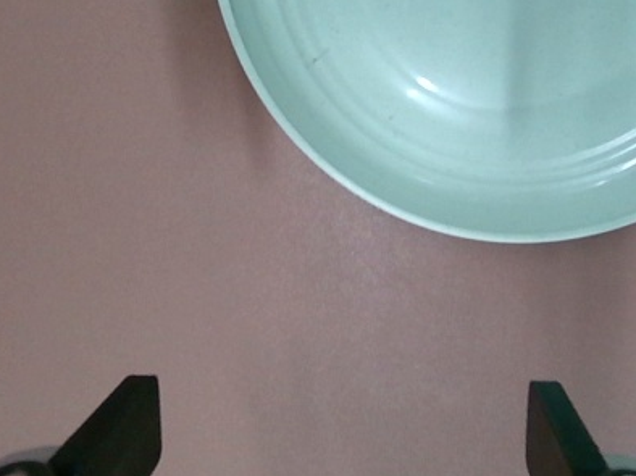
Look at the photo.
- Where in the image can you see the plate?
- column 349, row 167
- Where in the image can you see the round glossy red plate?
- No round glossy red plate in view, so I can't say.
